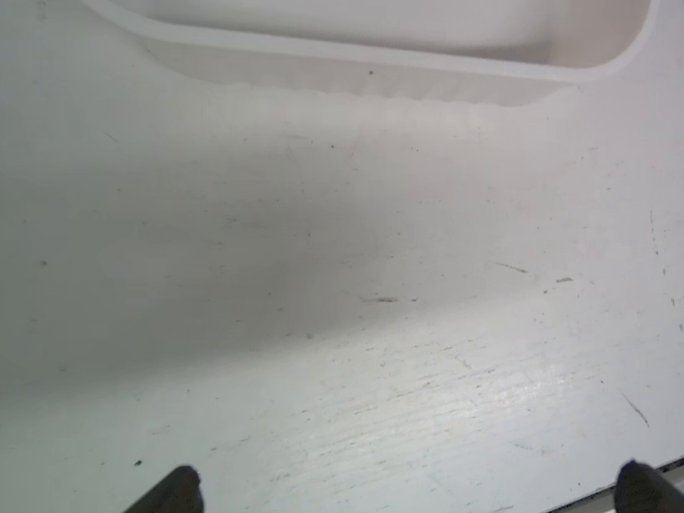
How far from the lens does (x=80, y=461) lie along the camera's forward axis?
0.685 ft

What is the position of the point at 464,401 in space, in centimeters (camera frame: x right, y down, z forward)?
(6.7, 7.3, 21.8)

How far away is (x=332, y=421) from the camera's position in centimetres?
21.4

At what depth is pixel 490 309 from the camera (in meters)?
0.220

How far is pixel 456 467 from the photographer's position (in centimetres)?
21.7

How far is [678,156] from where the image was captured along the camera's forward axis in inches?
9.01

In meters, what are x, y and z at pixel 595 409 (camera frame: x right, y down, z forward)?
(0.148, 0.084, 0.223)

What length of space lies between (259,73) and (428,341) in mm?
148

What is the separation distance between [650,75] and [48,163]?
1.062ft

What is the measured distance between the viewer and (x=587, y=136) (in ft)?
0.739

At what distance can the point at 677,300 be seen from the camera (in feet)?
0.745

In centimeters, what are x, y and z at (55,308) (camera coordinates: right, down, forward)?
(-12.1, 2.1, 21.0)

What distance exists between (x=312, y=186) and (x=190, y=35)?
81mm

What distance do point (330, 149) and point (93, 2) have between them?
101mm

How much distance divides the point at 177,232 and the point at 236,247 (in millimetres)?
26

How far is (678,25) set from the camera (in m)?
0.231

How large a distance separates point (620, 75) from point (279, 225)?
218 mm

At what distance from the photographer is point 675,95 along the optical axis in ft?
0.753
